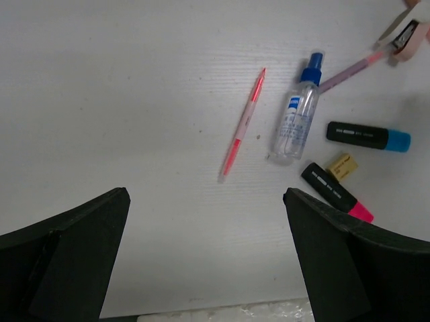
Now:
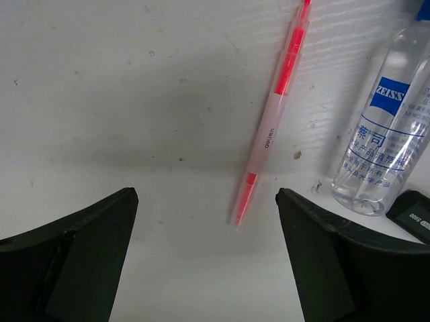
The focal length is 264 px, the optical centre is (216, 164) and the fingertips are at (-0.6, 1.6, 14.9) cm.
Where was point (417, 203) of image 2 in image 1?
[314, 166]
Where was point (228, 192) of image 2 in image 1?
[222, 154]
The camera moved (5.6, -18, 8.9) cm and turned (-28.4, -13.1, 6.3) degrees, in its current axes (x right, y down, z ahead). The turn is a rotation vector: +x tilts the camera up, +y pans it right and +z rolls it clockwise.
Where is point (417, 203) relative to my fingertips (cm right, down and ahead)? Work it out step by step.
Same point in image 1: (314, 166)
Lens distortion: small
Corrected for the turn = (314, 166) rotated by (28.4, 13.1, -6.3) degrees = (406, -6)
Shift in y = -6 - 203 = -209 px
Pixels from centre = -6 - 164 = -170 px
Depth = (focal length · move down - pixels from centre · move ahead) / shift = (264 · (-18) - (-170) · 8.9) / (-209) = (-4752 - (-1513)) / (-209) = -3239 / (-209) = 15.5 cm
Right of the camera ≈ 12.0 cm
Down from the camera ≈ 2.3 cm
From the fingertips = (right, down, depth) - fingertips = (12.0, 2.3, 15.5) - (-0.6, 1.6, 14.9) = (12.6, 0.7, 0.6) cm
Between the fingers? no
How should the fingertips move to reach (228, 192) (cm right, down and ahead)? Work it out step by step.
Same point in image 1: (222, 154)
Lens distortion: small
Corrected for the turn = (222, 154) rotated by (28.4, 13.1, -6.3) degrees = (282, 0)
Shift in y = 0 - 192 = -192 px
Pixels from centre = 0 - 164 = -164 px
Depth = (focal length · move down - pixels from centre · move ahead) / shift = (264 · (-18) - (-164) · 8.9) / (-192) = (-4752 - (-1459.6)) / (-192) = -3292.4 / (-192) = 17.1 cm
Right of the camera = (x - centre x) · depth / focal length = (228 - 216) · 17.1 / 264 = 0.8 cm
Down from the camera = (y - centre y) · depth / focal length = (192 - 164) · 17.1 / 264 = 1.8 cm
From the fingertips = (right, down, depth) - fingertips = (0.8, 1.8, 17.1) - (-0.6, 1.6, 14.9) = (1.4, 0.2, 2.2) cm
Between the fingers? maybe
